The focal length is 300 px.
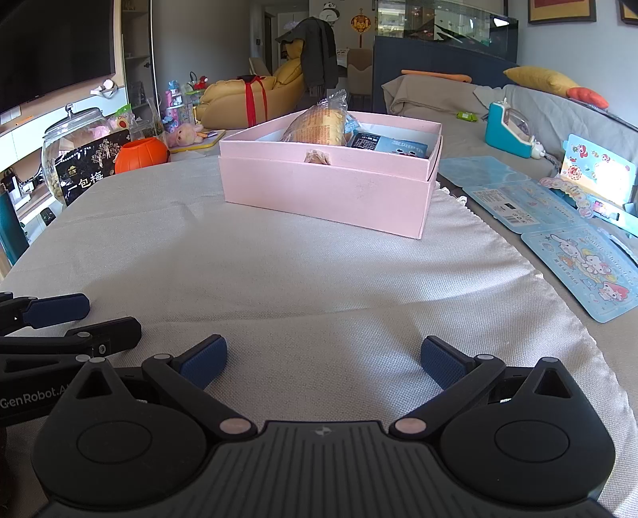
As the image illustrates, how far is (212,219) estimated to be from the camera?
0.265 meters

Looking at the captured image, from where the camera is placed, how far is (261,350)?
0.152m

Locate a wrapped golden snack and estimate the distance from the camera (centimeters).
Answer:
[317, 128], 25.1 centimeters

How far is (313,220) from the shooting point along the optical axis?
10.14 inches

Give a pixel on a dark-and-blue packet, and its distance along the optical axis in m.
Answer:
[388, 146], 0.306 m

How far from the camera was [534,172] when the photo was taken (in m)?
0.662

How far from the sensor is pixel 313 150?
224 millimetres

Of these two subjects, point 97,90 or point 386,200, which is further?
point 97,90

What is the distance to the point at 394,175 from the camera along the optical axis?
0.209 m

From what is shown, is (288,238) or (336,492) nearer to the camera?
(336,492)

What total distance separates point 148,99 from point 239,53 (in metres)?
2.518

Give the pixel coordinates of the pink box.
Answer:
(326, 187)

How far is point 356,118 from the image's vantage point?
14.66 inches

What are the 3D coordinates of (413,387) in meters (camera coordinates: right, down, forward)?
(0.044, 0.058, 0.132)

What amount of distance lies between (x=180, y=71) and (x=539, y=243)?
12.146 feet

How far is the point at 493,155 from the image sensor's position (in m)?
0.740

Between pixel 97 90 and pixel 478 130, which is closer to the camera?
pixel 478 130

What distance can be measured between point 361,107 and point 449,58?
196.0 cm

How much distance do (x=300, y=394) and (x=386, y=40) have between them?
1.931 metres

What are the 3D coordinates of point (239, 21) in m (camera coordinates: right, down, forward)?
(-1.378, -4.048, 3.445)
